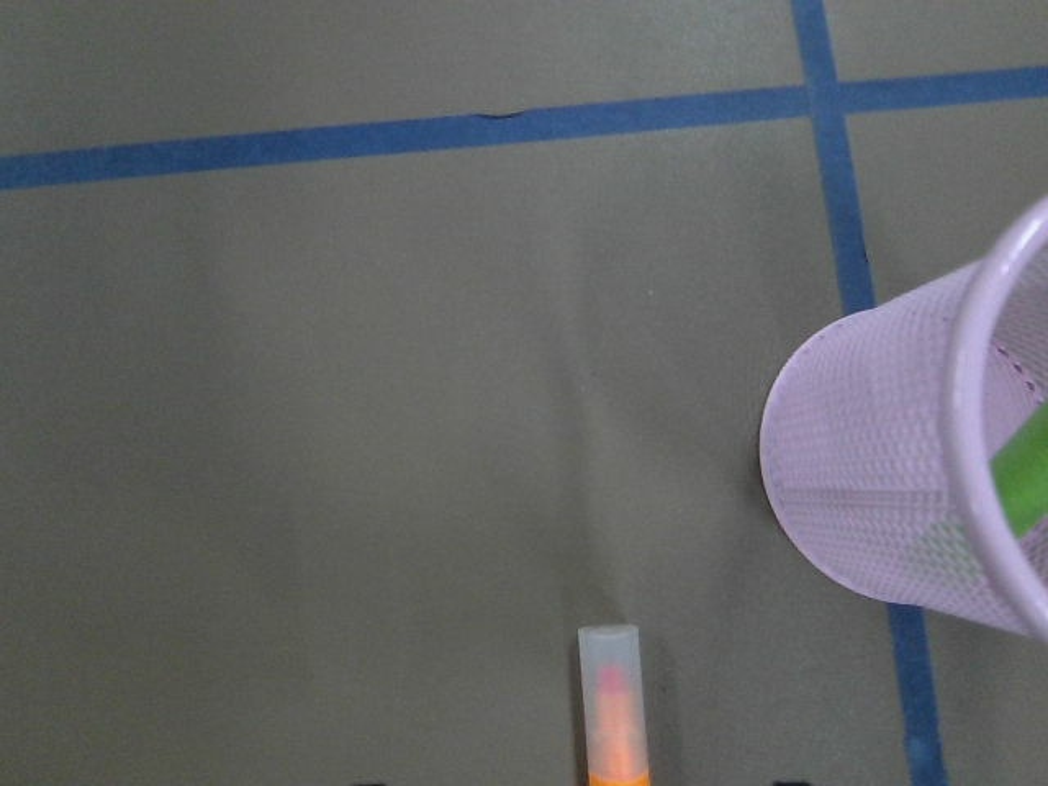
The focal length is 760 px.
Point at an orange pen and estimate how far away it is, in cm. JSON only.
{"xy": [609, 647], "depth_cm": 20.0}
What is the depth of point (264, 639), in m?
0.207
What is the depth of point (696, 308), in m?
0.219
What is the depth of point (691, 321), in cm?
21.8
